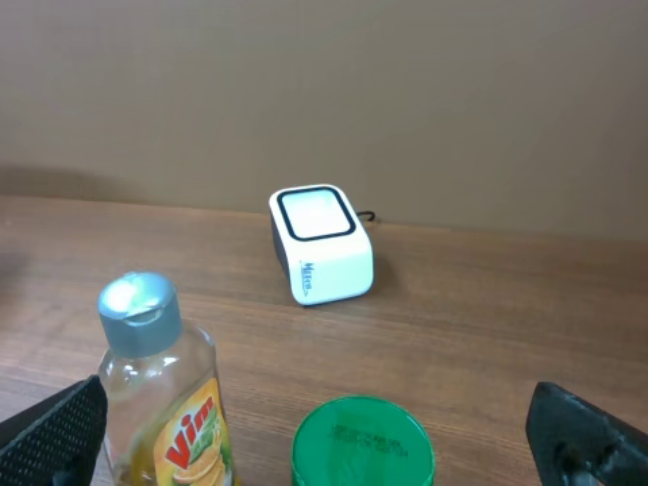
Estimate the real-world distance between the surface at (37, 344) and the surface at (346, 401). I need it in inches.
~13.1 inches
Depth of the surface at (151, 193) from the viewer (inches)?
~28.4 inches
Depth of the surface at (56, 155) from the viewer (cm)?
~73.6 centimetres
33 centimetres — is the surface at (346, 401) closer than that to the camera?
Yes
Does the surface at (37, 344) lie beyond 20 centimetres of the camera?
Yes
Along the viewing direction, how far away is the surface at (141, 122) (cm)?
~66.8 centimetres
